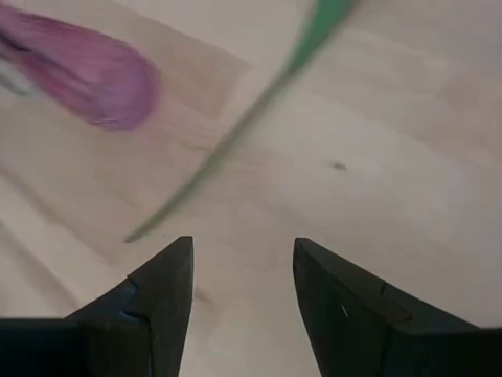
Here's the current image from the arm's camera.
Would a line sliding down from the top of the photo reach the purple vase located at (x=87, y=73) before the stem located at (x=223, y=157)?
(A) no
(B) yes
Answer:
B
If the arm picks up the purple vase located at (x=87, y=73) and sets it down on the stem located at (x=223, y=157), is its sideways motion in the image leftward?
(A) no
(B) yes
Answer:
A
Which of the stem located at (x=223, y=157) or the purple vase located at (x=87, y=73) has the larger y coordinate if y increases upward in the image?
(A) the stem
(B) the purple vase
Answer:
B
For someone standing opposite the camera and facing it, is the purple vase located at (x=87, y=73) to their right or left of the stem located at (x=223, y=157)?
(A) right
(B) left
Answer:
A
